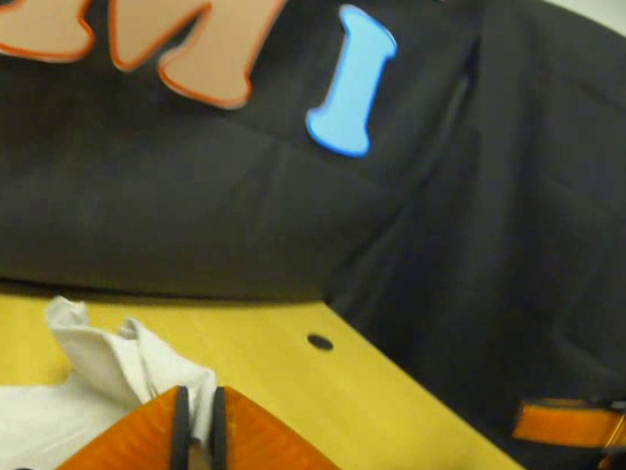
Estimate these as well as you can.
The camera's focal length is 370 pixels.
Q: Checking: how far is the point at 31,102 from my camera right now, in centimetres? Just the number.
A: 23.4
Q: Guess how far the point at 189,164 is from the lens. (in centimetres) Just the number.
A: 37.7
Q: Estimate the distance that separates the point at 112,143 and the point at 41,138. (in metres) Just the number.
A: 0.073
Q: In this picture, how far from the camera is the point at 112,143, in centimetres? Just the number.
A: 31.1
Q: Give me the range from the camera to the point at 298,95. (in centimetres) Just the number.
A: 39.8
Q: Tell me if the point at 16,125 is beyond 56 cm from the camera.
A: No.
